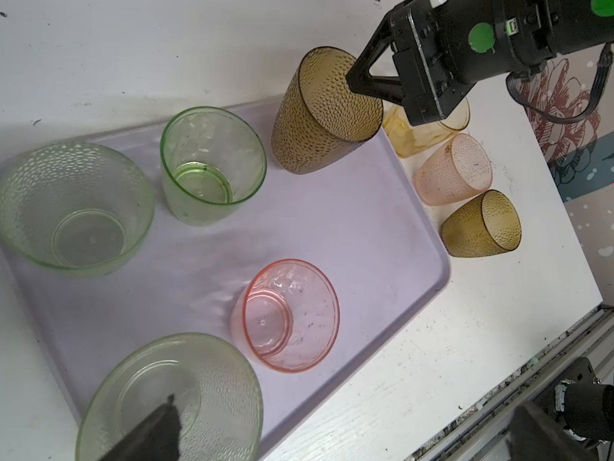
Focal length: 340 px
fingertip-to-pale lavender plastic tray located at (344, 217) distance: 30 cm.
